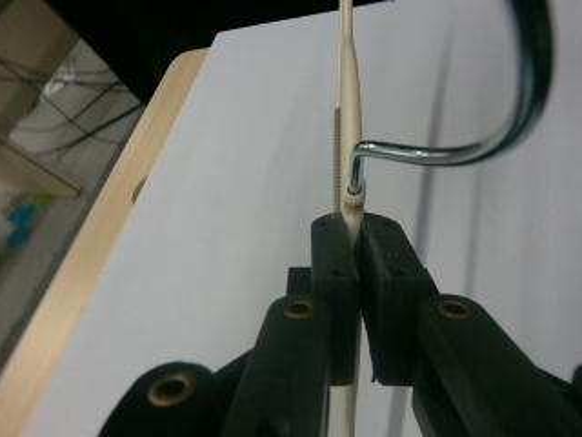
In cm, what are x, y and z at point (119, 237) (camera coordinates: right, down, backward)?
(-17.9, 2.0, -42.6)

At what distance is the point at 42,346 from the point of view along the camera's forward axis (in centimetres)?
41.9

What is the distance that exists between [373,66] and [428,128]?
0.350 ft

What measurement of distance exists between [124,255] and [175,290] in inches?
3.26

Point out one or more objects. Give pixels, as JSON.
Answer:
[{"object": "thin cream stem", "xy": [348, 90]}, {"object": "metal hook", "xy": [481, 144]}]

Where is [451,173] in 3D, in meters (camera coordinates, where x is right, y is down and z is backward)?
(0.130, -0.036, -0.309)

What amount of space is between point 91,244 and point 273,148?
0.796 feet

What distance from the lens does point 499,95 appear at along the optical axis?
1.067 ft

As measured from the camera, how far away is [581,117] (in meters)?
0.29

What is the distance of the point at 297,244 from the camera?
13.24 inches

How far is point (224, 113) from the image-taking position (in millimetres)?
458

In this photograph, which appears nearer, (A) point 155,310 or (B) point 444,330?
(B) point 444,330

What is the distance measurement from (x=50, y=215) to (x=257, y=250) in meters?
1.54

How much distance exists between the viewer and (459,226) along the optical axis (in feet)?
0.94

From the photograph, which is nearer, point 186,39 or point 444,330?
point 444,330

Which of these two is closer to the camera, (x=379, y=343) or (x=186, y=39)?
(x=379, y=343)

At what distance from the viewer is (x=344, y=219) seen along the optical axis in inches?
4.29

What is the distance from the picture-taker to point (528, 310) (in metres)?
0.24
